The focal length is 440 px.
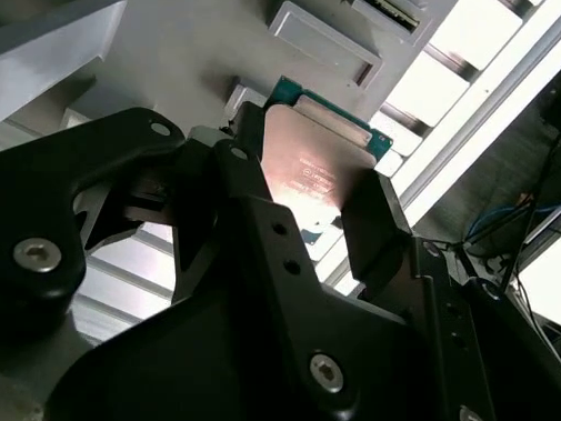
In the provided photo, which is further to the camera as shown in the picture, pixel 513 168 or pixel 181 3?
pixel 513 168

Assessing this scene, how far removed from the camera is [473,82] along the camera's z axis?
23.9 centimetres

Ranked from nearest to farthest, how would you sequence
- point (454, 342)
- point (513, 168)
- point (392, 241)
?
point (454, 342)
point (392, 241)
point (513, 168)

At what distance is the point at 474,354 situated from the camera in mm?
83

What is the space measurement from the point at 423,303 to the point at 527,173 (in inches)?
51.11

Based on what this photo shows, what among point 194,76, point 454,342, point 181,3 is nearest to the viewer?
point 454,342

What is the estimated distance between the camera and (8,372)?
2.29 inches

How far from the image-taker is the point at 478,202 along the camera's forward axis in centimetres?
127.1

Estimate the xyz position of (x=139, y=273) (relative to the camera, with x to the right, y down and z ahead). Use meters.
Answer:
(-0.101, 0.045, 0.317)

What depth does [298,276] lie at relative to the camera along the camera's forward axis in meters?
0.08

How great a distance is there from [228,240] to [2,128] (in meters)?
0.23

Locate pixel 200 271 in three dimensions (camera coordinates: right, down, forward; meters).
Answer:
(-0.017, 0.013, 0.096)

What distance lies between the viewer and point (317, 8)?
8.31 inches

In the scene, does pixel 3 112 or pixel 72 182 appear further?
pixel 3 112

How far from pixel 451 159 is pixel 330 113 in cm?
15.1

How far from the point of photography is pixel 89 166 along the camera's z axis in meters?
0.09

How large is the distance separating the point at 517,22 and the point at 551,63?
0.106ft

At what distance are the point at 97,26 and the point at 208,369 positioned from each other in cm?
18.5

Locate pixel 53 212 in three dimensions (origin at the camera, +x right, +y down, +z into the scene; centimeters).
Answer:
(-3.7, 0.0, 7.2)

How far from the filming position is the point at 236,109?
0.744 ft

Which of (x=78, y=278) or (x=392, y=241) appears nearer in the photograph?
(x=78, y=278)

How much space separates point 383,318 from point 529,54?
207 mm

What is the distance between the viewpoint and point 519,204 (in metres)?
1.14
